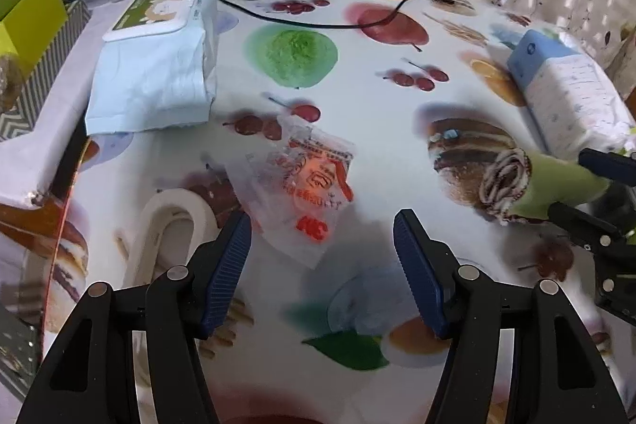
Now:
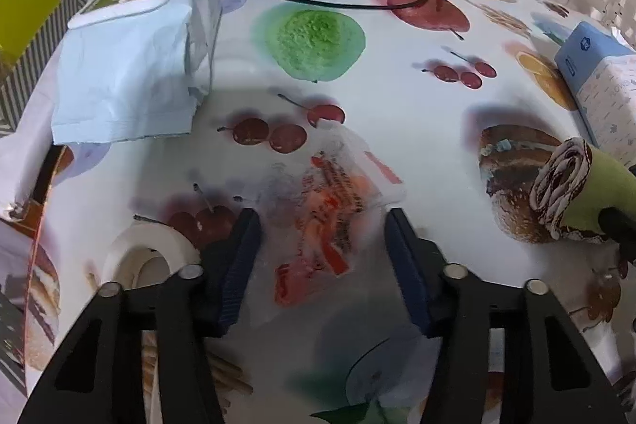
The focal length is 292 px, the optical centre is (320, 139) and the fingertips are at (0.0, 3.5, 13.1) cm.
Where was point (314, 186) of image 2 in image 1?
[299, 166]
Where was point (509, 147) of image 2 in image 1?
[455, 135]
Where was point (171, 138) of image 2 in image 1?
[190, 127]
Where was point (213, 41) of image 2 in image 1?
[215, 55]
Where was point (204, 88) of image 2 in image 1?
[213, 91]
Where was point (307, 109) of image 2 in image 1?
[291, 109]
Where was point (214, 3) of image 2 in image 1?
[215, 24]
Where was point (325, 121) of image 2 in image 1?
[305, 118]
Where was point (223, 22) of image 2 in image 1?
[220, 40]
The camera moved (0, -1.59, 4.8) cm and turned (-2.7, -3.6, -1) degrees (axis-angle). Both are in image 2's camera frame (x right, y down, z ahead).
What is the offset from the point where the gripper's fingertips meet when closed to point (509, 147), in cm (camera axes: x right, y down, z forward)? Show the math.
In image 1: (455, 135)
Lens distortion: too large to triangulate
Estimated depth ≈ 15.5 cm
Right of the camera ≈ 11.8 cm
Down from the camera ≈ 0.5 cm
From the fingertips = (right, down, depth) - fingertips = (11.8, 0.5, 15.5) - (0.0, 3.5, 13.1) = (11.8, -3.0, 2.4) cm
Between the fingers? no
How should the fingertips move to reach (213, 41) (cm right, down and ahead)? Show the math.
In image 1: (215, 55)
Lens distortion: significant, but it mostly cancels in the depth
With the camera's turn undone = (215, 55) rotated by (2.7, 3.6, 1) degrees = (235, 40)
Disparity in x = 235 - 213 = 22 px
Pixels from centre = 235 - 320 = -85 px
Depth = (focal length · move right - pixels from centre · move ahead) / disparity = (292 · 0 - (-85) · 4.8) / 22 = (0 - (-408)) / 22 = 408 / 22 = 18.5 cm
Right of the camera ≈ -7.4 cm
Down from the camera ≈ -6.8 cm
From the fingertips = (right, down, depth) - fingertips = (-7.4, -6.8, 18.5) - (0.0, 3.5, 13.1) = (-7.4, -10.3, 5.4) cm
Between the fingers? no
